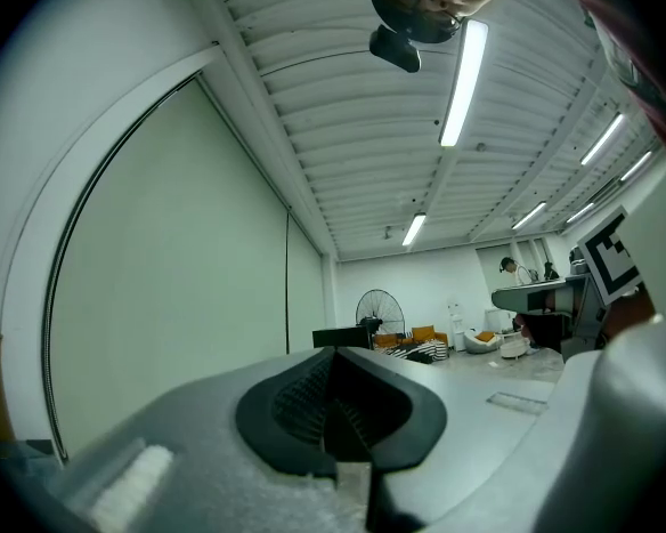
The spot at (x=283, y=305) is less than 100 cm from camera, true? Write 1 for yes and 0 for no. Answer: 0
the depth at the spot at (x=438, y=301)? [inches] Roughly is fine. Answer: roughly 152 in
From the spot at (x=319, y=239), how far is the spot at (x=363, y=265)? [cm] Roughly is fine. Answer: roughly 180 cm
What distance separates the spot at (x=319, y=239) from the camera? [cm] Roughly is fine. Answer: roughly 314 cm
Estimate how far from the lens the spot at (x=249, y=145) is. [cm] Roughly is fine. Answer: roughly 125 cm
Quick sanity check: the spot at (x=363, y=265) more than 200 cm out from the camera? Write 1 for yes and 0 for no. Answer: 1
